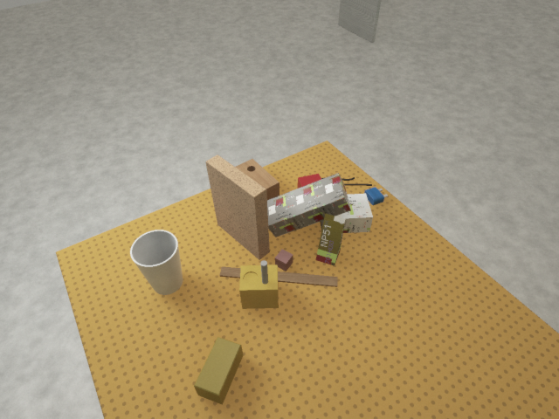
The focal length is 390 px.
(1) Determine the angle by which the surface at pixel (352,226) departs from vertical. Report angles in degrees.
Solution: 0
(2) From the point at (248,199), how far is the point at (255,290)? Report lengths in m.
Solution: 0.162
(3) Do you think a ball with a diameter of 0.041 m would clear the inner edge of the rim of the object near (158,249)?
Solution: Yes.
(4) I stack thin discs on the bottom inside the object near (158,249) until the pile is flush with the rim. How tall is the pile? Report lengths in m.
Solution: 0.109
